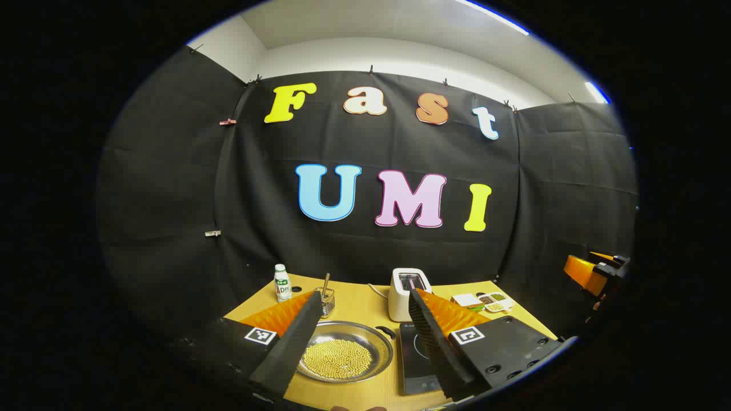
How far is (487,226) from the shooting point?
3.102ft

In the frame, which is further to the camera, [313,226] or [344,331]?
[313,226]

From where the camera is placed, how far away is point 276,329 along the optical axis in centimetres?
7.4

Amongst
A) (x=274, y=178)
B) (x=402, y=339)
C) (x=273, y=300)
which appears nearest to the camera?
(x=402, y=339)

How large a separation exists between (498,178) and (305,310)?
1216mm

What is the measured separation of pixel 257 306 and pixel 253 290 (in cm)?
48.9

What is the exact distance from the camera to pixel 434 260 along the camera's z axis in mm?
950

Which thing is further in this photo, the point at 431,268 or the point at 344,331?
the point at 431,268

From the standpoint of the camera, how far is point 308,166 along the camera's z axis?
2.925ft

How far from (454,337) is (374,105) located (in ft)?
3.622

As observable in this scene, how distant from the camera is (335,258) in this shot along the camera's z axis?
932 mm

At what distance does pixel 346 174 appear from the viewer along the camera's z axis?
905 mm

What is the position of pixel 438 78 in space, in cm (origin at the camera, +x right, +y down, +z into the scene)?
(47.4, -102.8, 88.6)

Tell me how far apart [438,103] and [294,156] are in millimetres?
924

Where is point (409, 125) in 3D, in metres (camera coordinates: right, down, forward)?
(0.217, -0.524, 0.901)

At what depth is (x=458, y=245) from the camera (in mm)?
948

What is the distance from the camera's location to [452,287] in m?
0.773

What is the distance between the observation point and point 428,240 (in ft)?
3.086

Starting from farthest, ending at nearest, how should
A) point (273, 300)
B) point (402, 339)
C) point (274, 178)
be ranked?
point (274, 178) → point (273, 300) → point (402, 339)

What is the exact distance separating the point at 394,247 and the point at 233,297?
1.100 meters

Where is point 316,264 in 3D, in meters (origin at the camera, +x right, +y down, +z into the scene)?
(-0.284, 0.331, 0.927)

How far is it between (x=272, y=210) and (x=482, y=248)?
1.245 m

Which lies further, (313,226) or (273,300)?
(313,226)
